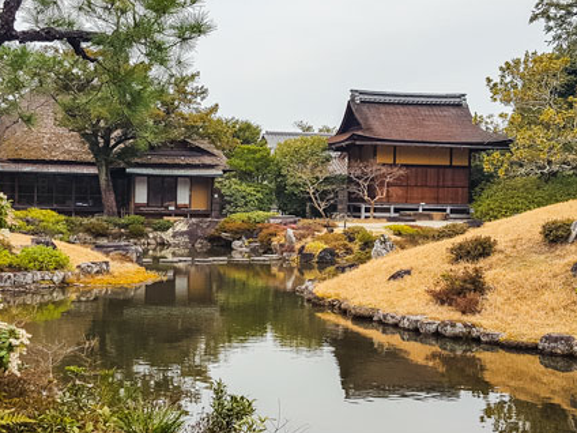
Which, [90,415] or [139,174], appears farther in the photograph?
[139,174]

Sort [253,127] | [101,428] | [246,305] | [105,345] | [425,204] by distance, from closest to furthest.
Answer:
[101,428], [105,345], [246,305], [425,204], [253,127]

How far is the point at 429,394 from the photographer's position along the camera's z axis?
995 centimetres

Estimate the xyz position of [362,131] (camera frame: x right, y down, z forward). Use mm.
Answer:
(4215, -4831, 38905)

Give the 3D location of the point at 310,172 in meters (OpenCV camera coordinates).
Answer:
(1.27, -2.49, 38.64)

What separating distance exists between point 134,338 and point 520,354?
23.2 ft

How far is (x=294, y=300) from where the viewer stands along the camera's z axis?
18820 mm

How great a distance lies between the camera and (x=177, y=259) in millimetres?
28177

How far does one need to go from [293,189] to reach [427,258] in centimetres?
2297

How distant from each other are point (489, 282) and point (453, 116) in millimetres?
27432

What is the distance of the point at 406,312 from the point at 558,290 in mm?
3236

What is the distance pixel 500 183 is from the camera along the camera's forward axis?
37.2 m

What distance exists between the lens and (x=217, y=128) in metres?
41.7

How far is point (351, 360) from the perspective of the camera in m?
12.0

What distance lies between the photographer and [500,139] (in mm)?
38316

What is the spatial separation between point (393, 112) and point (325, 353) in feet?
99.4

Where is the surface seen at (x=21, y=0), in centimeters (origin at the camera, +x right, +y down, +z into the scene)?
(-321, -260, 828)

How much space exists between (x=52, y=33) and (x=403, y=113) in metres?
34.2

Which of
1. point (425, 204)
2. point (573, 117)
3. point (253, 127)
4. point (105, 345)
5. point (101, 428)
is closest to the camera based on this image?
point (101, 428)

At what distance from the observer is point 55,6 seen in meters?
8.52

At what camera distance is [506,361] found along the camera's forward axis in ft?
39.2

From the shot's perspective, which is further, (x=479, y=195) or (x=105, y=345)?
(x=479, y=195)
